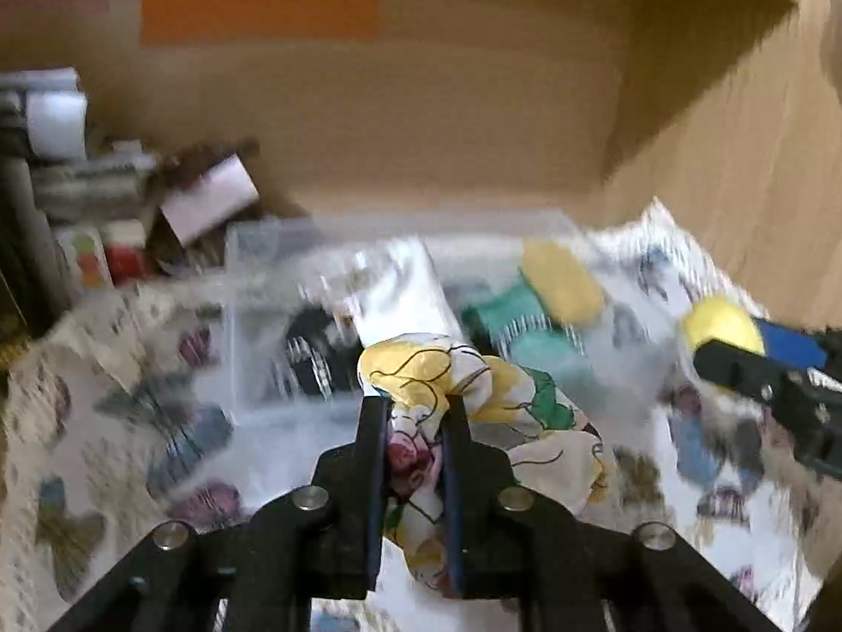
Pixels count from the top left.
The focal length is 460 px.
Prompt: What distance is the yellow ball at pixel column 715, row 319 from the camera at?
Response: about 17.3 centimeters

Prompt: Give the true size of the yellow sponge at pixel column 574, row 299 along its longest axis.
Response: about 8.0 centimeters

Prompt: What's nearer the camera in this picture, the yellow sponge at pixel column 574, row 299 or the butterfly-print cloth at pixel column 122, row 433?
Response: the butterfly-print cloth

